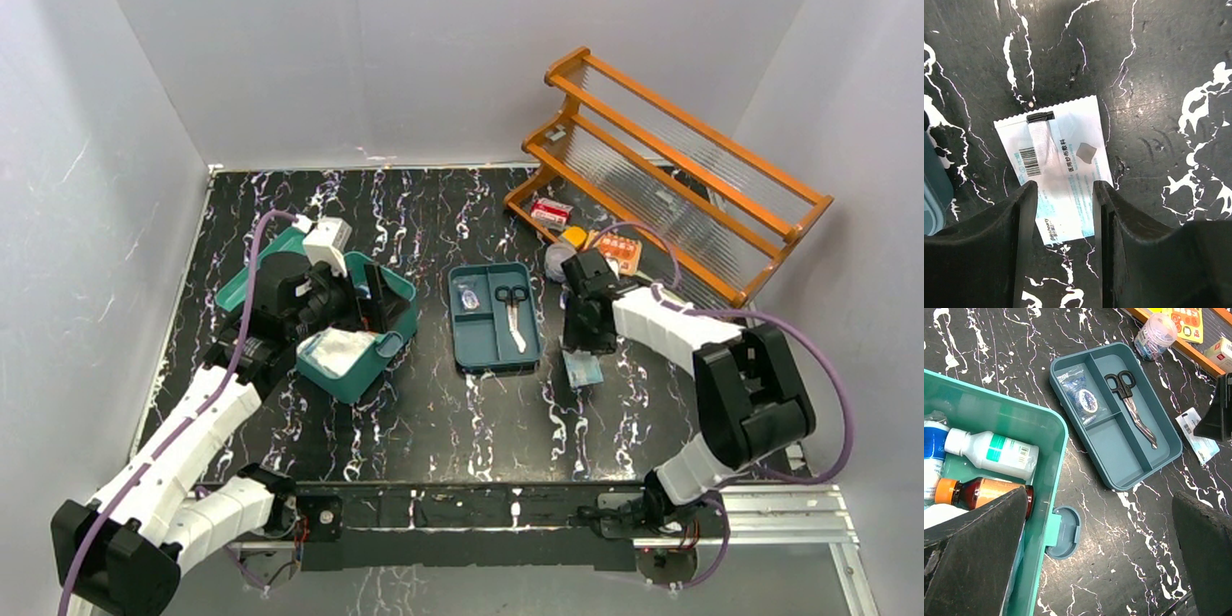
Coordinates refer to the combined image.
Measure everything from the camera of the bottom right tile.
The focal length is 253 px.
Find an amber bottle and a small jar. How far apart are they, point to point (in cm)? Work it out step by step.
Amber bottle: pixel (978, 491), depth ~ 26.5 cm
Small jar: pixel (1155, 337), depth ~ 42.6 cm
Gap across the image ~ 33.1 cm
Depth gap = 42.6 - 26.5 = 16.1 cm
Total distance = sqrt(gap across the image**2 + depth gap**2) = sqrt(33.1**2 + 16.1**2) = 36.8 cm
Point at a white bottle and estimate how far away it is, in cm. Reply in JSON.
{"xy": [991, 448], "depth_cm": 28.0}
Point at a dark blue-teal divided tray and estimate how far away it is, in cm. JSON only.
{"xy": [1118, 445], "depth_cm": 40.2}
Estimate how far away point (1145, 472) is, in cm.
40.8
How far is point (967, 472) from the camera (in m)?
0.306
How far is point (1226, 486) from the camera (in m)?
0.482
